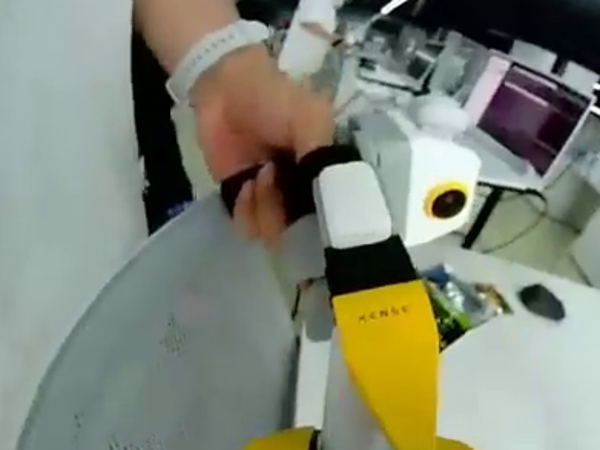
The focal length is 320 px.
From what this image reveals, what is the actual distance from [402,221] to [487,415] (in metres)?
0.260

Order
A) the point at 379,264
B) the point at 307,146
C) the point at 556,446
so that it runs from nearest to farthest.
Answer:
the point at 379,264 < the point at 307,146 < the point at 556,446

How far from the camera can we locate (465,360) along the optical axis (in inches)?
12.68

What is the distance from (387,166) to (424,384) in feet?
0.376

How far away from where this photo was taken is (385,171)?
0.163 metres

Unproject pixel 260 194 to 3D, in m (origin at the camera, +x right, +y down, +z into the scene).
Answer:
(-0.022, -0.017, 0.179)

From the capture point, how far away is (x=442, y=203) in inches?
6.64

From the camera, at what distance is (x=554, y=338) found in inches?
14.65

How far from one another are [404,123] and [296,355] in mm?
244

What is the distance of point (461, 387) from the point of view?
0.948 feet

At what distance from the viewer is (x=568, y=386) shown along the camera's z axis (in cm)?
29.4

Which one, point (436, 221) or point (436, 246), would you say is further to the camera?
point (436, 246)

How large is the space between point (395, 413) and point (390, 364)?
14mm

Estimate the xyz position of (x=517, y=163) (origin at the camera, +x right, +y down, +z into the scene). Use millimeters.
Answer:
(454, -153, 578)

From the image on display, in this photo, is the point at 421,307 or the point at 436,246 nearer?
the point at 421,307

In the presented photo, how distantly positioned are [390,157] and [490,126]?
696mm

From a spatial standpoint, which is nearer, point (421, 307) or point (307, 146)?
point (421, 307)

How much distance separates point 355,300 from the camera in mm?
90

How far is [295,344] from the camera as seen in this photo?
31.8 centimetres

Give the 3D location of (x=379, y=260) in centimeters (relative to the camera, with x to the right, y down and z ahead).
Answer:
(2.5, 1.1, 10.1)

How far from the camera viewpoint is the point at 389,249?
103 millimetres

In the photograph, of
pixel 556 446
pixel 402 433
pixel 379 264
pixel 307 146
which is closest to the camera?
pixel 402 433

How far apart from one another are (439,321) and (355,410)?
0.326 metres
